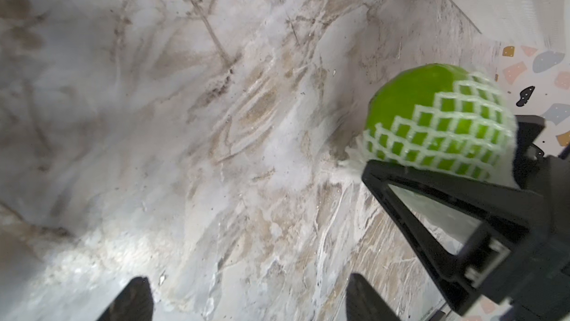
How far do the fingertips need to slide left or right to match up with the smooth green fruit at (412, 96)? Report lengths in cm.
9.0 cm right
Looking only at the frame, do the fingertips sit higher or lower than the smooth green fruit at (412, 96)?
lower
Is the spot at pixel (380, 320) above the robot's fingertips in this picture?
no
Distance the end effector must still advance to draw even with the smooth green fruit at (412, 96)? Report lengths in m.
0.096 m
